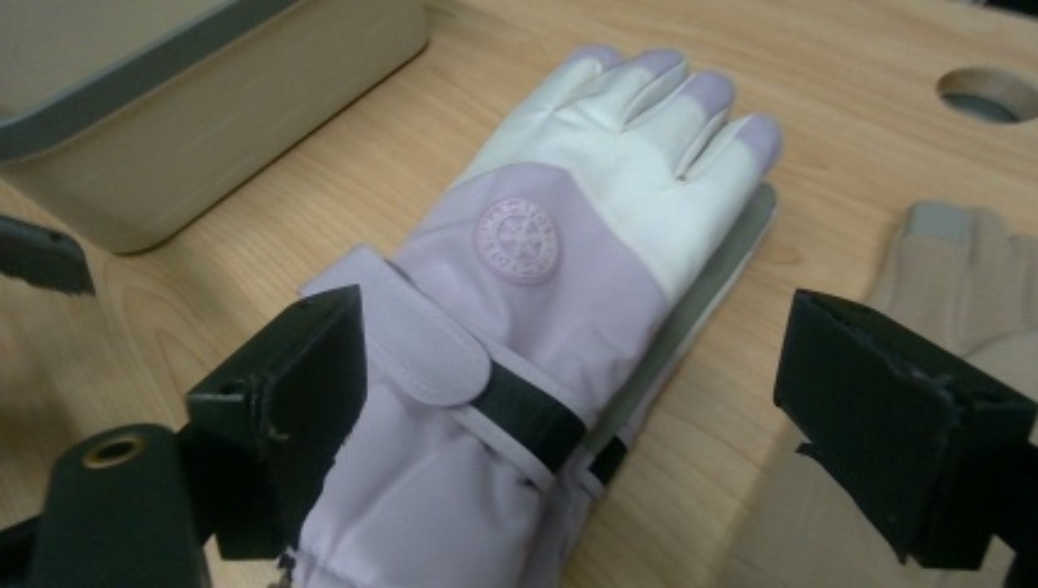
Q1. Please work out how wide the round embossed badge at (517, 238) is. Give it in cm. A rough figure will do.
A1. 3 centimeters

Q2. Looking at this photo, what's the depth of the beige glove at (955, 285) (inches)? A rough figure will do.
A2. 8 inches

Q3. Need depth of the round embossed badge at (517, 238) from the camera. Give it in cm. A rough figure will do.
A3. 17 centimeters

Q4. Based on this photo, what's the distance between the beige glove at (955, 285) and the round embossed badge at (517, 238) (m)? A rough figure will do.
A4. 0.18 meters

